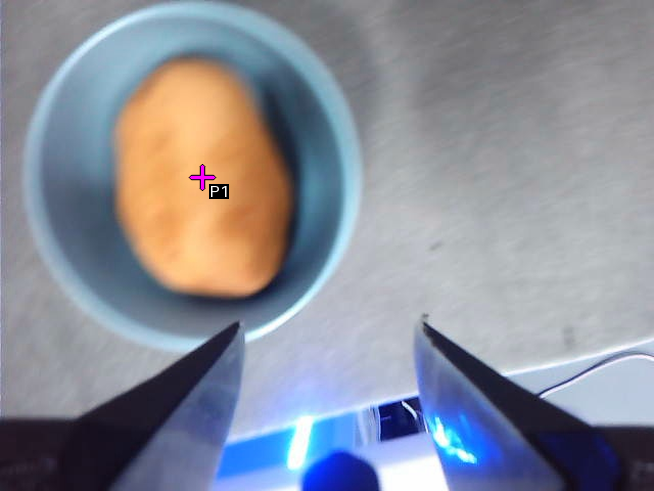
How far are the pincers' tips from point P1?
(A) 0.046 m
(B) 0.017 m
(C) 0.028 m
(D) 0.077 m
D

